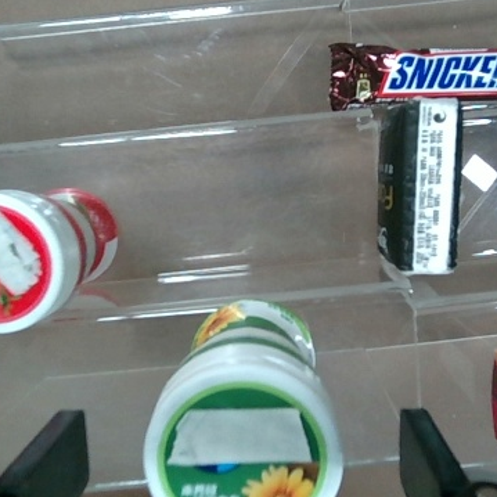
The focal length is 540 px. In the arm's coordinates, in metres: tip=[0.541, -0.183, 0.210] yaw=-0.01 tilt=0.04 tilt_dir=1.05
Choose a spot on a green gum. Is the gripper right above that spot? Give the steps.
Green gum: at (242, 440)
Where the gripper would land: (245, 415)
Offset right in the picture ≈ 0.000 m
Offset up in the picture ≈ -0.002 m
Picture right, in the arm's axes = (cos(yaw), sin(yaw)) = (cos(-0.01), sin(-0.01)) = (1.000, -0.010)
Picture up, in the arm's axes = (-sin(yaw), cos(yaw)) = (0.010, 1.000)
Move = offset right × picture right + offset up × picture up = 0.000 × (1.000, -0.010) + (-0.002) × (0.010, 1.000) = (0.000, -0.002) m
New position = tip + move = (0.541, -0.183) + (0.000, -0.002) = (0.541, -0.185) m
Distance to move = √(0.000² + (-0.002)²) = 0.002 m
Lined up (within 0.02 m)? 0.002 < 0.02, so yes
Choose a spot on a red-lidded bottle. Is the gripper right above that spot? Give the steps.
Red-lidded bottle: at (2, 255)
Where the gripper would land: (245, 415)
Offset right in the picture ≈ -0.092 m
Offset up in the picture ≈ 0.042 m
Picture right, in the arm's axes = (cos(yaw), sin(yaw)) = (cos(-0.01), sin(-0.01)) = (1.000, -0.010)
Picture up, in the arm's axes = (-sin(yaw), cos(yaw)) = (0.010, 1.000)
Move = offset right × picture right + offset up × picture up = -0.092 × (1.000, -0.010) + 0.042 × (0.010, 1.000) = (-0.092, 0.043) m
New position = tip + move = (0.541, -0.183) + (-0.092, 0.043) = (0.449, -0.140) m
Distance to move = √((-0.092)² + 0.043²) = 0.102 m
Lined up (within 0.02 m)? 0.102 ≥ 0.02, so no
